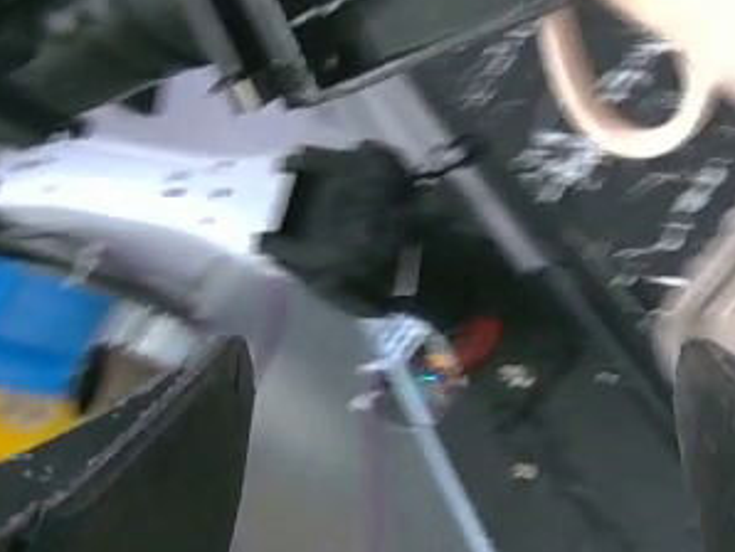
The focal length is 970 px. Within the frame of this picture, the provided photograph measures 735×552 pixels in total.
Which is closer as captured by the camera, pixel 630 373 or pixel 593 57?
pixel 630 373

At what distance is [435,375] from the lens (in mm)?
614

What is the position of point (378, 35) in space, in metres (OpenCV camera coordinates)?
(0.003, -0.066, 0.264)

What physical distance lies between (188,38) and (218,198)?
0.250 meters

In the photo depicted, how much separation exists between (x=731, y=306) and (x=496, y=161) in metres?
0.222

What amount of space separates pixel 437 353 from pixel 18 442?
401 millimetres

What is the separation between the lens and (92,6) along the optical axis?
0.997 feet

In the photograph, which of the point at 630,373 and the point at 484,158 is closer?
the point at 630,373

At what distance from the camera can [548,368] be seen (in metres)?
0.539

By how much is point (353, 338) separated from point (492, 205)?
5.67 inches

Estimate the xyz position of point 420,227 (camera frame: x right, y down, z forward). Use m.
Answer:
(0.031, -0.027, 0.545)

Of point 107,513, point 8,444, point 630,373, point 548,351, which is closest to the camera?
point 107,513

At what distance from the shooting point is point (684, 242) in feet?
1.625

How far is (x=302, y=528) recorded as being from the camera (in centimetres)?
66.7

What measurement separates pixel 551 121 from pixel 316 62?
366 mm

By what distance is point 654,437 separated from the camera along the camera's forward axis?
18.49 inches

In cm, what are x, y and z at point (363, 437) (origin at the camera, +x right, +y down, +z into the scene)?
(-0.1, 10.6, 64.8)

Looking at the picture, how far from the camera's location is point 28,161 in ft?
1.952

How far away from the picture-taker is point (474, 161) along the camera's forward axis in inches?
25.88

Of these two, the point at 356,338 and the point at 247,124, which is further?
the point at 247,124

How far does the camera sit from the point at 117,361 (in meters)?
0.806

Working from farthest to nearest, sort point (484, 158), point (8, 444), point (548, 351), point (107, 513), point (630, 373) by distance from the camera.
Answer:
1. point (8, 444)
2. point (484, 158)
3. point (548, 351)
4. point (630, 373)
5. point (107, 513)

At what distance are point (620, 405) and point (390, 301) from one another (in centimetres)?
13.7
